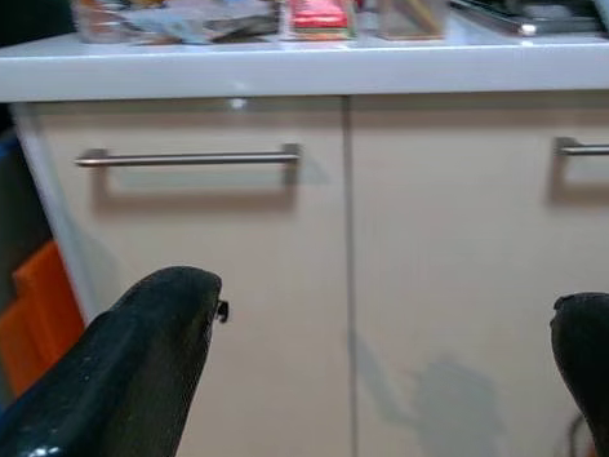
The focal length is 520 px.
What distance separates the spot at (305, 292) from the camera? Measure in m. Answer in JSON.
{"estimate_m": 0.556}

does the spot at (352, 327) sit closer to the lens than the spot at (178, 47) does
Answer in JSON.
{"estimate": false}

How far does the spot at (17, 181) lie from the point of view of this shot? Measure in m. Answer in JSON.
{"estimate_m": 0.535}

